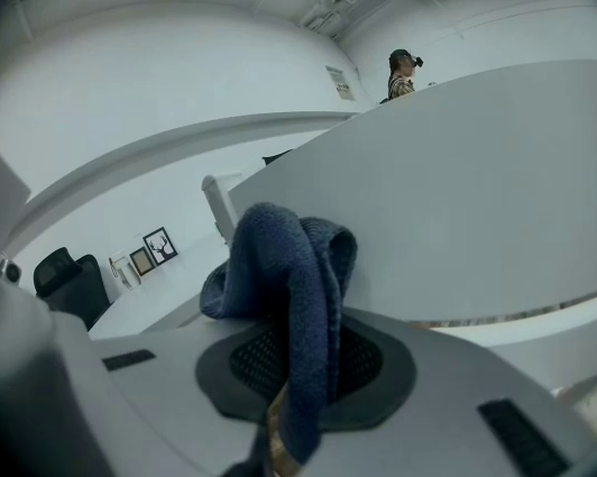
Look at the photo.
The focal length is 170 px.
closest between point (323, 71) and point (244, 95): Point (244, 95)
closest between point (249, 248) and point (176, 184): Point (249, 248)
closest between point (239, 234) and point (378, 88): Point (239, 234)
